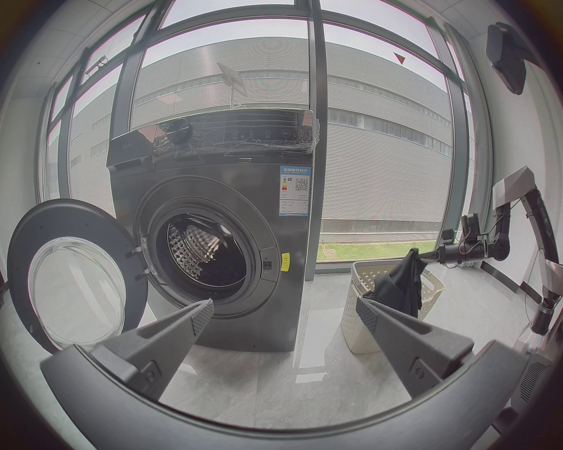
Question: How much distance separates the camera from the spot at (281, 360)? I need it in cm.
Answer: Looks like 49.8 cm.

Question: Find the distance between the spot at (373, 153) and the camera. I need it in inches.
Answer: Estimated at 34.6 in.

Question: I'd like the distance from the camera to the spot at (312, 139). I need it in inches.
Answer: Around 11.3 in.

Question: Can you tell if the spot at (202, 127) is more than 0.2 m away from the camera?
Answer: yes

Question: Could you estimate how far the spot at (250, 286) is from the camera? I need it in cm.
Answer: The camera is 40.9 cm from the spot at (250, 286).

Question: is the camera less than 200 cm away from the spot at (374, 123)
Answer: yes

